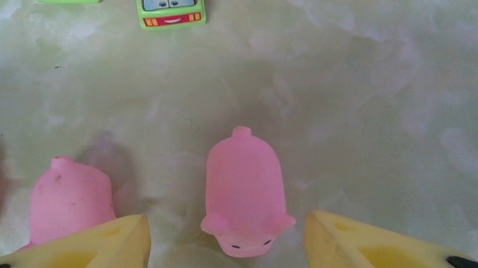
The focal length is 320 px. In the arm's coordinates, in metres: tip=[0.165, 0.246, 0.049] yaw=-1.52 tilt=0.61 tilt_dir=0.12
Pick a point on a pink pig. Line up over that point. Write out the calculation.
Pink pig: at (245, 194)
Going straight down, the gripper lands at: (229, 218)
Offset right in the image ~ 0.006 m
Offset up in the image ~ 0.009 m
Image right, in the arm's axes = (cos(yaw), sin(yaw)) = (cos(-1.52), sin(-1.52)) = (0.051, -0.999)
Image up, in the arm's axes = (-sin(yaw), cos(yaw)) = (0.999, 0.051)
Move = offset right * image right + offset up * image up = 0.006 * (0.051, -0.999) + 0.009 * (0.999, 0.051) = (0.009, -0.006) m
New position = tip + move = (0.165, 0.246) + (0.009, -0.006) = (0.174, 0.240) m
Distance to move = sqrt(0.009**2 + (-0.006)**2) = 0.011 m
Lined up to begin with (within 0.02 m)? 0.011 < 0.02, so yes
